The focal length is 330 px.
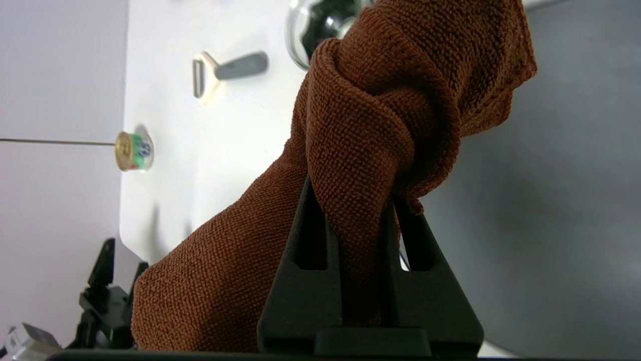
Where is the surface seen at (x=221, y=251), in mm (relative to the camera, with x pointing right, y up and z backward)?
(-36, -24, -116)

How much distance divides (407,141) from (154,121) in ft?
2.02

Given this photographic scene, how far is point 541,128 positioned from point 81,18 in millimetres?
856

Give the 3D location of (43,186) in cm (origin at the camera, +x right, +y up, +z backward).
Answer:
(-61.0, -0.4, -70.6)

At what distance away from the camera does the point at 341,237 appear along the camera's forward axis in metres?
0.10

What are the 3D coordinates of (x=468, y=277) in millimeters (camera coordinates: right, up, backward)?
(110, -70, -246)

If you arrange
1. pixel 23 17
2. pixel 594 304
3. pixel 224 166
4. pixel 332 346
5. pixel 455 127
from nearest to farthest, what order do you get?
pixel 332 346 → pixel 455 127 → pixel 594 304 → pixel 224 166 → pixel 23 17

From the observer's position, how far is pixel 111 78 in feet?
2.41

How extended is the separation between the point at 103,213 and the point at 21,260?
0.585ft

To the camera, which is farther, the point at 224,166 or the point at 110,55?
the point at 110,55

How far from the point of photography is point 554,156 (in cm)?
21.8

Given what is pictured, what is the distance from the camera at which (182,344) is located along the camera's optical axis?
4.28 inches

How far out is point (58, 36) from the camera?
66.2 centimetres

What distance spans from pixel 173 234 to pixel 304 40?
1.294ft

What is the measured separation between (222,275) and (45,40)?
817 mm

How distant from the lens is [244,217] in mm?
121

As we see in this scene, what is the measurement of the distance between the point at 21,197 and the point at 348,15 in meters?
0.78

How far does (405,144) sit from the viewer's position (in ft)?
0.33

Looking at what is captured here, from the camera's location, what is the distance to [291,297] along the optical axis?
0.264 ft

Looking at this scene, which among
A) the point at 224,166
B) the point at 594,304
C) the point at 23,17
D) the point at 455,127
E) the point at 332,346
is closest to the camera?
the point at 332,346

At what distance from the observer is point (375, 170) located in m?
0.10

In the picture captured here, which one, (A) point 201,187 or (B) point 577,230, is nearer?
(B) point 577,230

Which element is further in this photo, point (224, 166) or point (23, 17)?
point (23, 17)
